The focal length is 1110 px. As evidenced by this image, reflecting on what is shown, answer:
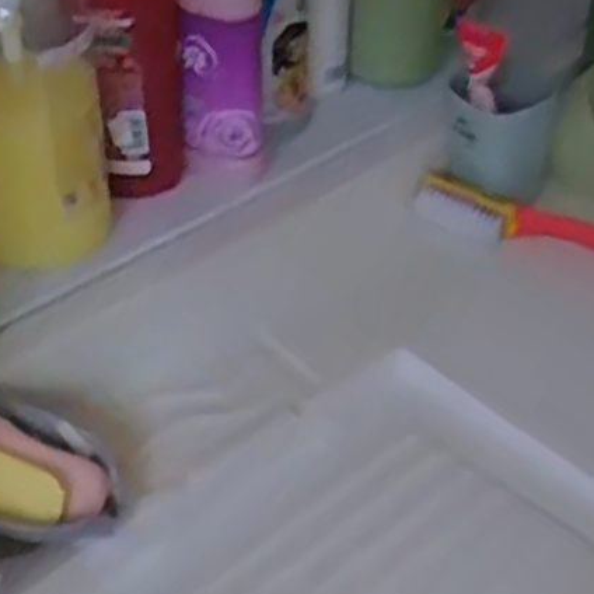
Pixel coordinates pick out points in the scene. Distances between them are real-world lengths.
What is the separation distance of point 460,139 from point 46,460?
1.208 ft

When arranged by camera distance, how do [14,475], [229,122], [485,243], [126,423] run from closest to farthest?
[14,475] < [126,423] < [229,122] < [485,243]

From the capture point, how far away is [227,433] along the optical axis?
2.103ft

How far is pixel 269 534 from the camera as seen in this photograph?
1.983 ft

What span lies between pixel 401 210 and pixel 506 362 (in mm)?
134

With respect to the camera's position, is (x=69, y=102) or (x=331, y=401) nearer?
(x=69, y=102)

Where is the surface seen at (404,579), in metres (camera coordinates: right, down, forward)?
(0.055, 0.145, 0.579)

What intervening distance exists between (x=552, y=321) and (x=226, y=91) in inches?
11.26

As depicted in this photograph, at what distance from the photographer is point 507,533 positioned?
0.60 metres

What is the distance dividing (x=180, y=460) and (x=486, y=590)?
178 mm

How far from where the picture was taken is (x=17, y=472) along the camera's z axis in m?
0.56

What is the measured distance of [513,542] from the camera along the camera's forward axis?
23.28 inches

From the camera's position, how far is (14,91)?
0.59 m

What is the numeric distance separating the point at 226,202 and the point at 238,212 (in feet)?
0.04

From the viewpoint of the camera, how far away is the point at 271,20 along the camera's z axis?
68.6cm

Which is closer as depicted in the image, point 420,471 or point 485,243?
point 420,471

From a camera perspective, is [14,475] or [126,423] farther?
[126,423]

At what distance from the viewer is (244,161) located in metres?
0.72

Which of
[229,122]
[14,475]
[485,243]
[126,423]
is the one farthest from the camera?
[485,243]

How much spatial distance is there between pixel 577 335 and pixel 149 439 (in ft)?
1.08

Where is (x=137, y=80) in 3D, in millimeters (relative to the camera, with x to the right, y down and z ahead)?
(-93, -127, 644)

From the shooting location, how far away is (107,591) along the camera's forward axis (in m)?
0.57

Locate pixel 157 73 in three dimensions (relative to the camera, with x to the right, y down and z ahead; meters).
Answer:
(-0.085, -0.136, 0.668)
